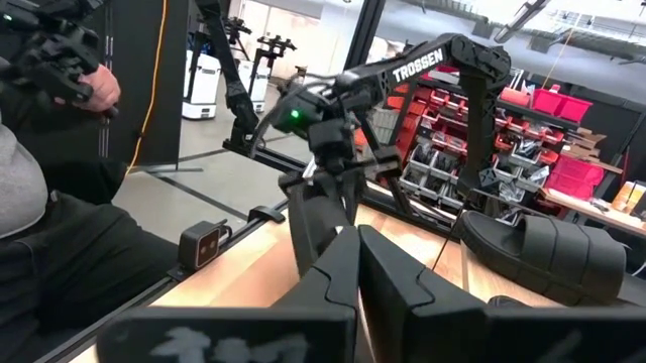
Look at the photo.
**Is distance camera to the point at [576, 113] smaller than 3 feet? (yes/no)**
no

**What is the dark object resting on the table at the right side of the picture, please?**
It is a black slide sandal.

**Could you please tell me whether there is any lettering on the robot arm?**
Yes, there is white lettering on the robot arm.

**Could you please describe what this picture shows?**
A black robot arm reaches over a wooden table with dark sandals on it, while a seated person is partly visible on the left and red bins and shelves fill the background of a workshop.

